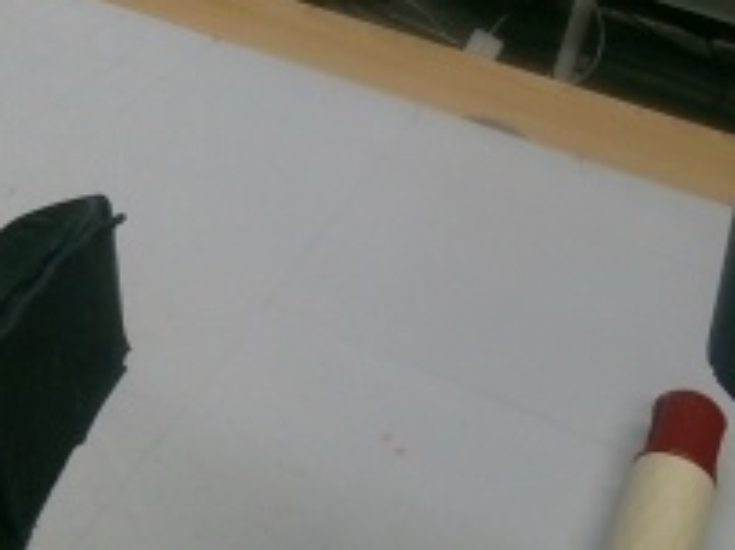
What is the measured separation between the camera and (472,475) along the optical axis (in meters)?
0.243

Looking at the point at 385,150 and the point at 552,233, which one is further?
the point at 385,150

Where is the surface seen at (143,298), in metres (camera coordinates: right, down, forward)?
(-0.080, 0.008, 0.280)

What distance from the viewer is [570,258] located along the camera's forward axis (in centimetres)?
31.6

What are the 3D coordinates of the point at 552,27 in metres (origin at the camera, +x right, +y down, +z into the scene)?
(0.400, -0.539, 1.677)

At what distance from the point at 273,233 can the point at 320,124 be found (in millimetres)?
80

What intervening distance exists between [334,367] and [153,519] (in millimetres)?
75

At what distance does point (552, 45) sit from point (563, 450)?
156.8cm

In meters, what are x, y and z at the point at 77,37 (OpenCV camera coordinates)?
(-0.151, -0.124, 0.399)

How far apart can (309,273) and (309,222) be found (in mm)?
28

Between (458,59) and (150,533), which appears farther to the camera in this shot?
(458,59)

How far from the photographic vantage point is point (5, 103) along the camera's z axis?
1.163 feet

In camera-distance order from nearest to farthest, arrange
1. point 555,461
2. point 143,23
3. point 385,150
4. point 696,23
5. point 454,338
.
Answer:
point 555,461
point 454,338
point 385,150
point 143,23
point 696,23

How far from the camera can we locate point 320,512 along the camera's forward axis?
230mm

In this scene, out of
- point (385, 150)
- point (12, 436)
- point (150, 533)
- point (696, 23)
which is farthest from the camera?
point (696, 23)

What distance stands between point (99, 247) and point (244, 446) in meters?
0.161

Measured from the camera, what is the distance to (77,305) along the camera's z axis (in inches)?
3.38

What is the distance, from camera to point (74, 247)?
85 millimetres

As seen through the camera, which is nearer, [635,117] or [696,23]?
[635,117]

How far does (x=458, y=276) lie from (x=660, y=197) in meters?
0.113

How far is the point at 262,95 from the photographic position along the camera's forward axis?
378mm

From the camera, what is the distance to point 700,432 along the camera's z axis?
0.233 meters

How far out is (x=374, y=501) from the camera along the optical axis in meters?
0.234
